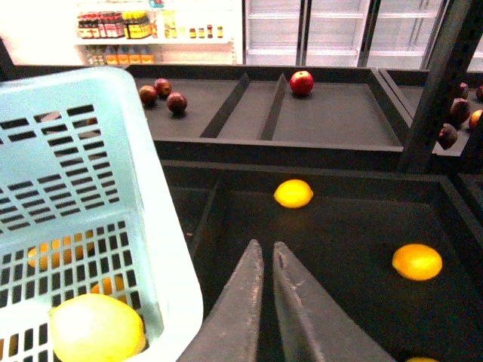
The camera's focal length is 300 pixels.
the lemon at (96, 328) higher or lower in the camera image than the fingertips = Lower.
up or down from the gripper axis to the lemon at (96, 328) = Down.
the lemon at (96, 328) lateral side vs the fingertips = Left.
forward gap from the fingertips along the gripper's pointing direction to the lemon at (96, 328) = 89 mm.
